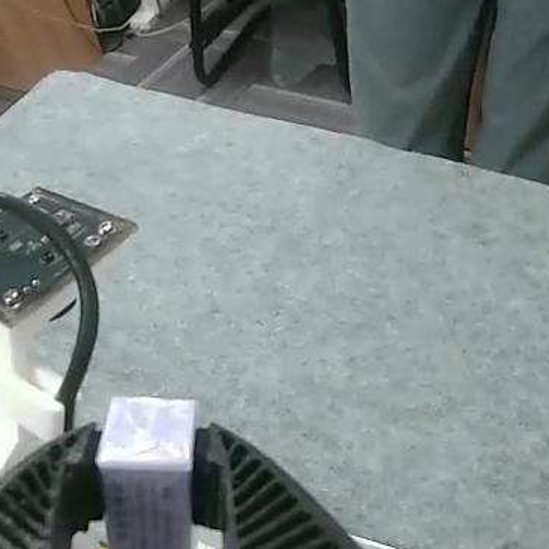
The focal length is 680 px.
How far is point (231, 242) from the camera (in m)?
0.508
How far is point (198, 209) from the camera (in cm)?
54.0
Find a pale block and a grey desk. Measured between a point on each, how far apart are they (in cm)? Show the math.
Pale block: pixel (147, 545), depth: about 13.7 cm
Grey desk: pixel (393, 284), depth: about 44.8 cm
Offset across the image: about 16.3 cm
Depth offset = 44.8 - 13.7 = 31.1 cm
Straight-line distance = sqrt(offset across the image^2 + depth offset^2) = sqrt(16.3^2 + 31.1^2) = 35.1 cm
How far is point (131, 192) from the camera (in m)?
0.574
